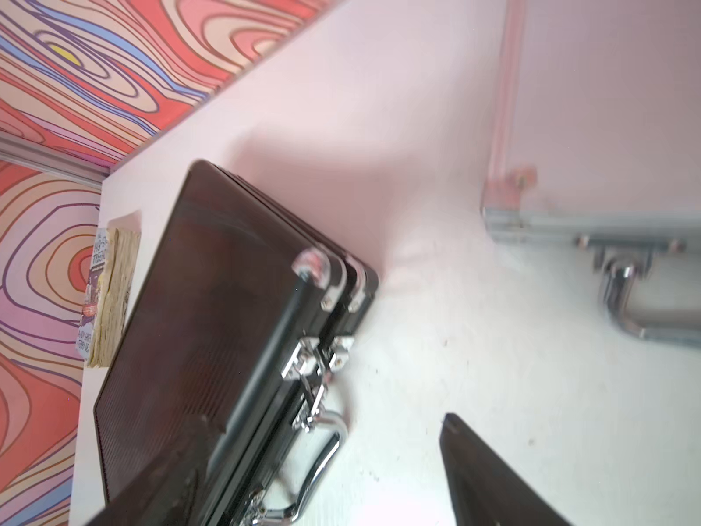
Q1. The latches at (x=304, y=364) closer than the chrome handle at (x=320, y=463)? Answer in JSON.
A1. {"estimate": true}

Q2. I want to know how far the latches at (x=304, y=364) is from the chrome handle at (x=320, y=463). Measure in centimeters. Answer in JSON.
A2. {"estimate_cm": 10.8}

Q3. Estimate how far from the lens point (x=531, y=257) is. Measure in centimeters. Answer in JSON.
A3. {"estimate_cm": 18.9}

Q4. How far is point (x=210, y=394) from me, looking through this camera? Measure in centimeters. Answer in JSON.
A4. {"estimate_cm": 20.4}

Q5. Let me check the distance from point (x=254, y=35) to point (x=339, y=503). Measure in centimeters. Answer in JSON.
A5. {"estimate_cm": 46.8}

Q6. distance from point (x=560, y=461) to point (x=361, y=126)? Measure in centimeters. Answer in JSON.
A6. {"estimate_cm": 25.5}

